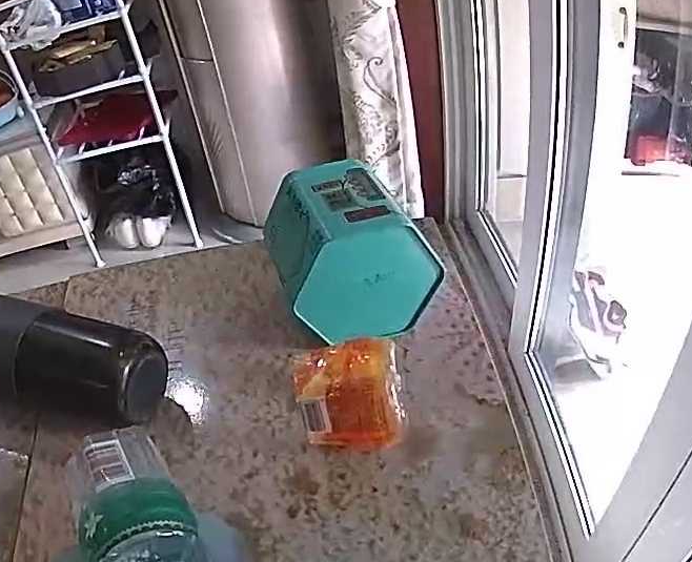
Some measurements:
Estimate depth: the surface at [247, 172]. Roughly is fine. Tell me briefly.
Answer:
Roughly 1.8m from the viewpoint.
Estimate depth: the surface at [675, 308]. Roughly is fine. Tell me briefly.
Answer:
Roughly 1.5m from the viewpoint.
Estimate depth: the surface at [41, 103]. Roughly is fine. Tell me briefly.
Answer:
Roughly 1.6m from the viewpoint.
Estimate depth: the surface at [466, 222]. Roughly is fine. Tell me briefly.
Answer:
Roughly 1.9m from the viewpoint.
